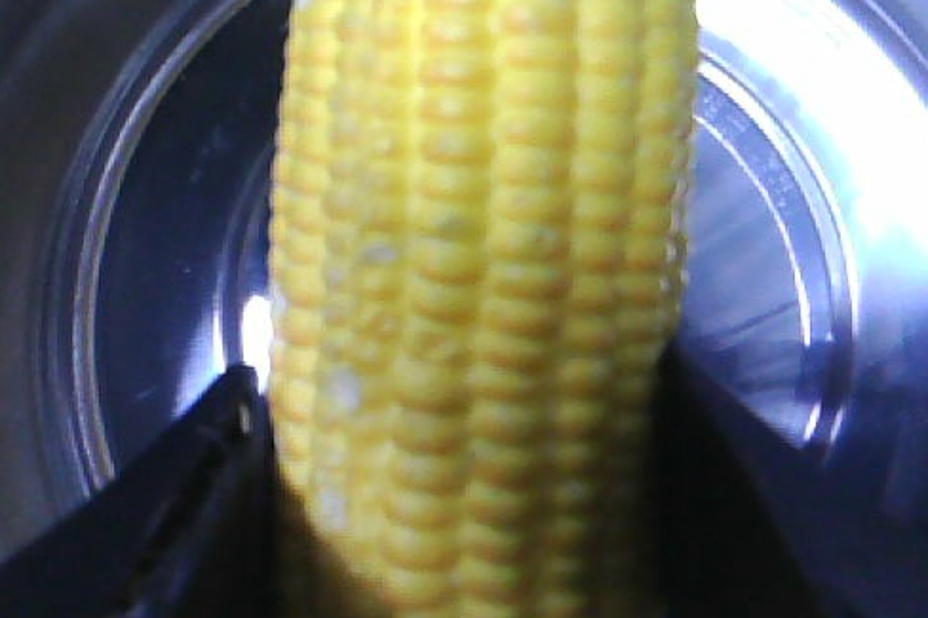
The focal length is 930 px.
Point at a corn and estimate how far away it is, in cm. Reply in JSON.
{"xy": [485, 147], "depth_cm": 8.8}
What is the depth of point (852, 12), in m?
0.190
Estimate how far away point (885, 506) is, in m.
0.176
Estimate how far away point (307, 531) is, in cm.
7.7
